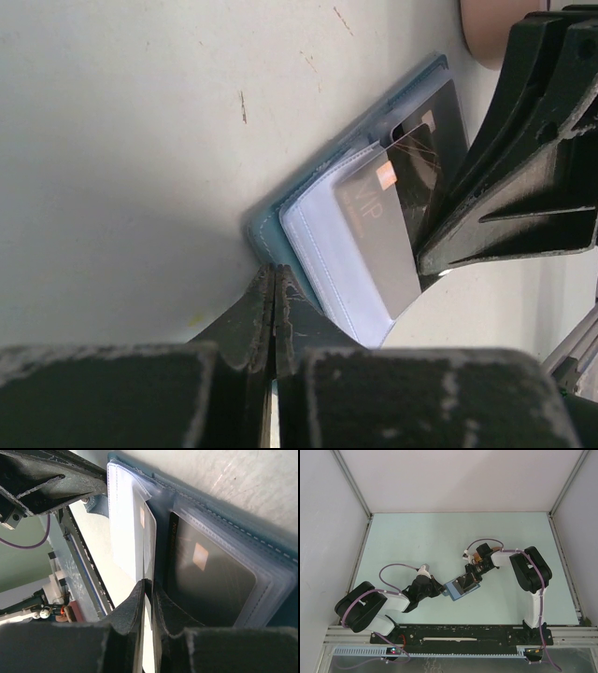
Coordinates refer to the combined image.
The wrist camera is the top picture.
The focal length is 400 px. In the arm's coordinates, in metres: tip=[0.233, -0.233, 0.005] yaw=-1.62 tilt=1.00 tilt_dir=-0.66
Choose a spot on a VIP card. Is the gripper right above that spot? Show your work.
VIP card: pixel (381, 238)
Spot straight below the gripper: (266, 271)
Gap right in the picture ≈ 0.059 m
Gap up in the picture ≈ 0.007 m
Picture right, in the arm's axes = (cos(yaw), sin(yaw)) = (cos(-1.62), sin(-1.62)) = (-0.049, -0.999)
Picture up, in the arm's axes = (-sin(yaw), cos(yaw)) = (0.999, -0.049)
Move = gap right × picture right + gap up × picture up = 0.059 × (-0.049, -0.999) + 0.007 × (0.999, -0.049) = (0.004, -0.059) m
New position = tip + move = (0.233, -0.233) + (0.004, -0.059) = (0.237, -0.292) m
Distance to move = √(0.004² + (-0.059)²) = 0.059 m
Lined up (within 0.02 m)? 0.059 ≥ 0.02, so no
